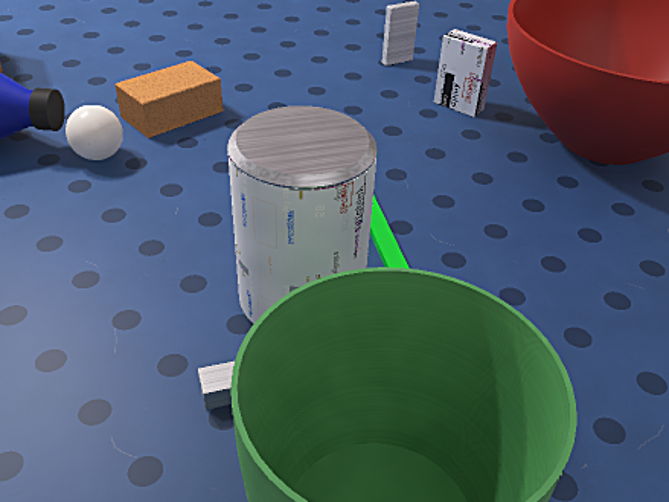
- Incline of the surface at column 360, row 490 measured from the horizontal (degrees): 0
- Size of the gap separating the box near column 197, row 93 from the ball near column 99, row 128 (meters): 0.021
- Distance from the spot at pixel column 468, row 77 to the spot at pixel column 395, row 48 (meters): 0.108
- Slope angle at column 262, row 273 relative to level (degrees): 90
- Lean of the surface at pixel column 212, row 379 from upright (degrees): 90
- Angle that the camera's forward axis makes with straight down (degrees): 51
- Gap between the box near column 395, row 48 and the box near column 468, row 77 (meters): 0.073
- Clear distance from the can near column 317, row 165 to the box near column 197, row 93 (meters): 0.183
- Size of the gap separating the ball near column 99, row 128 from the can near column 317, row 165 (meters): 0.162
